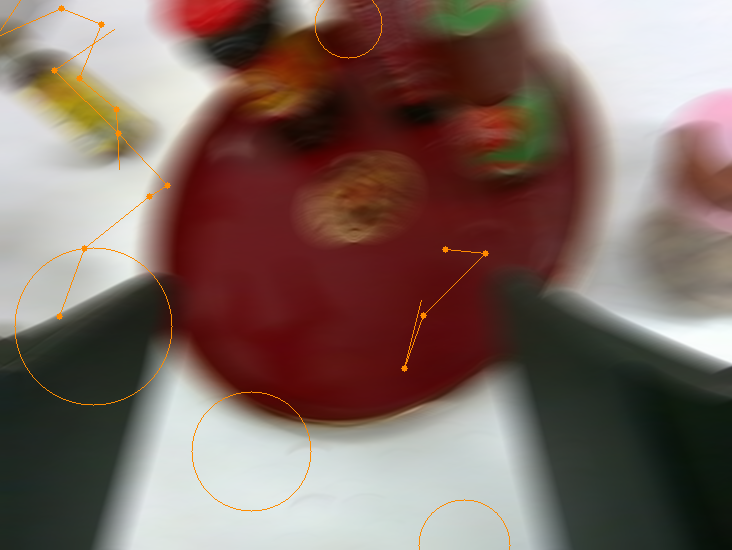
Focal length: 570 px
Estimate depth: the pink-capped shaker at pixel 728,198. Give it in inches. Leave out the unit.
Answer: 7.7
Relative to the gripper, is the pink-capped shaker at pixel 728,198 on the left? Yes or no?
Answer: no
